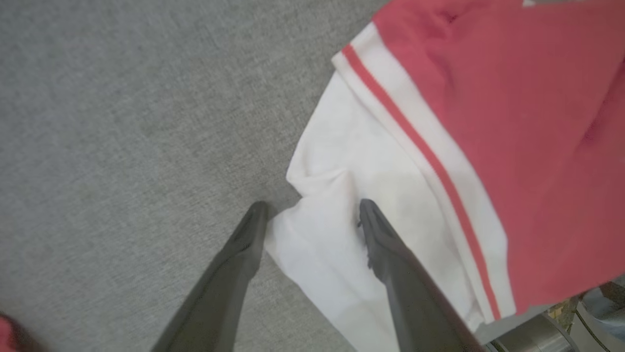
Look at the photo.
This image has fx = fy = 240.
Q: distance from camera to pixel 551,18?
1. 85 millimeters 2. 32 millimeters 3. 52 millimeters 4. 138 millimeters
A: 1. 85 millimeters
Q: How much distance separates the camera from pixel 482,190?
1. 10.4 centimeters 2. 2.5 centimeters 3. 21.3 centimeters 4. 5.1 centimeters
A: 1. 10.4 centimeters
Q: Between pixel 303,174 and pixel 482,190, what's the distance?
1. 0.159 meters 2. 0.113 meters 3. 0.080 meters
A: 3. 0.080 meters
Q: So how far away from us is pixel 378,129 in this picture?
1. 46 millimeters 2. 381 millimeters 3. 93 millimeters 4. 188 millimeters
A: 3. 93 millimeters
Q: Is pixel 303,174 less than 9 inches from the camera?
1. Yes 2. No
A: 1. Yes
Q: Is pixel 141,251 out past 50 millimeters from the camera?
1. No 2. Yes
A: 2. Yes
